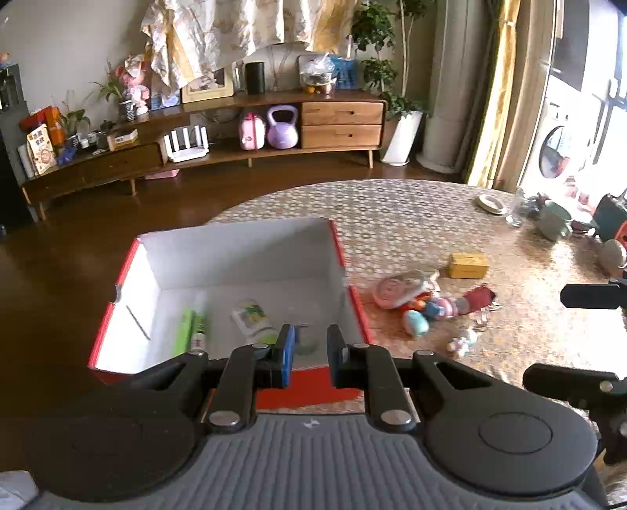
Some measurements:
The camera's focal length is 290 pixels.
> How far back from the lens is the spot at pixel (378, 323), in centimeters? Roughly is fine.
The camera is 39 centimeters from the spot at pixel (378, 323).
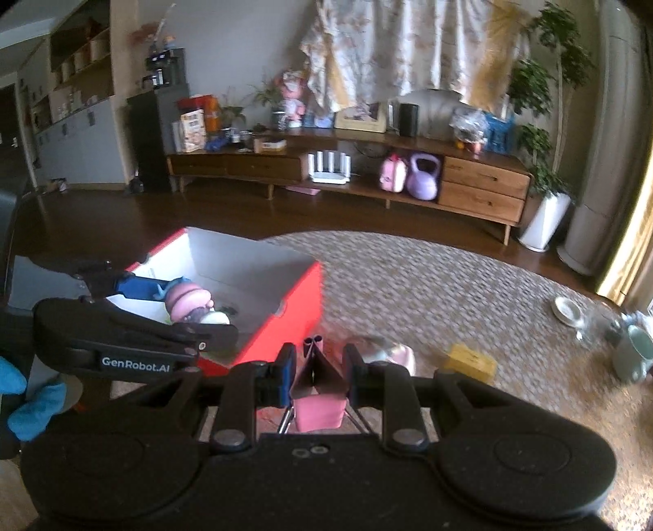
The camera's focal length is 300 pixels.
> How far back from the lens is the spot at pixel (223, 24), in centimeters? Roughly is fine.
The camera is 157 centimeters from the spot at pixel (223, 24).
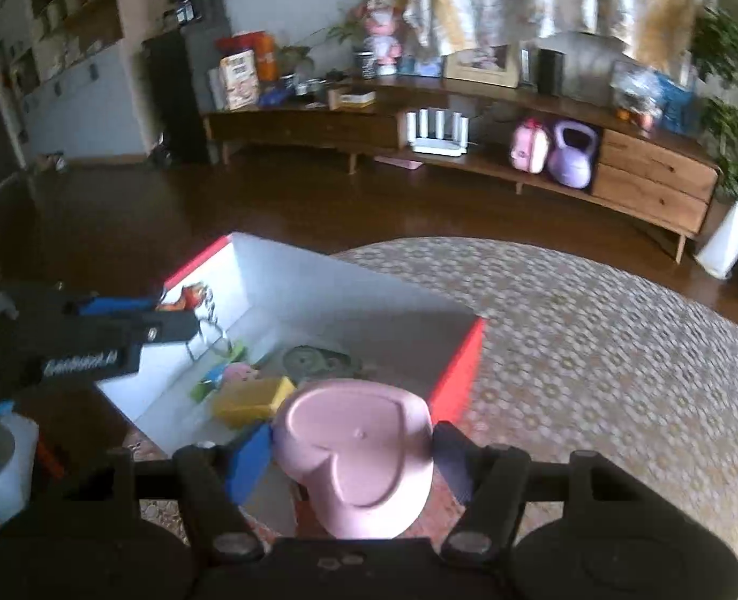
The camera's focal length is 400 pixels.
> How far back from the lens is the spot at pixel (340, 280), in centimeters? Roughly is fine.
The camera is 35 centimeters from the spot at pixel (340, 280).
